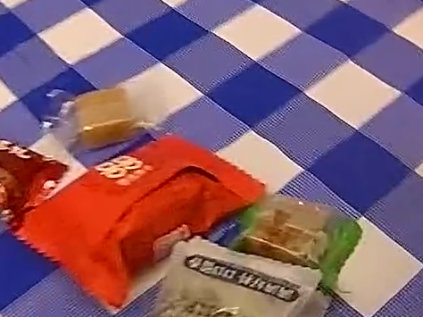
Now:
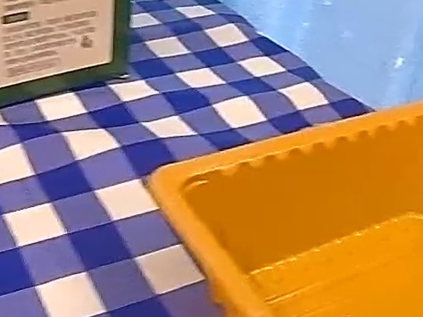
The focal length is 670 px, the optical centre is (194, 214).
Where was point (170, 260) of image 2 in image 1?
out of view
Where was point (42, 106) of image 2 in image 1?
out of view
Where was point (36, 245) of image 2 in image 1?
out of view
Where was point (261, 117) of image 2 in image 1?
out of view
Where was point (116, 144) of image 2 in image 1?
out of view
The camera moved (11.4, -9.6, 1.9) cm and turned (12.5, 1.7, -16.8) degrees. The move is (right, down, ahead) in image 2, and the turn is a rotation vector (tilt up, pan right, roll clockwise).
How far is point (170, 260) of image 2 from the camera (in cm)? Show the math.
Match in image 1: out of view, so can't triangulate
Depth by eye ~ 35.1 cm
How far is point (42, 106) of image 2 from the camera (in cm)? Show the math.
Match in image 1: out of view, so can't triangulate
Depth by eye ~ 44.1 cm
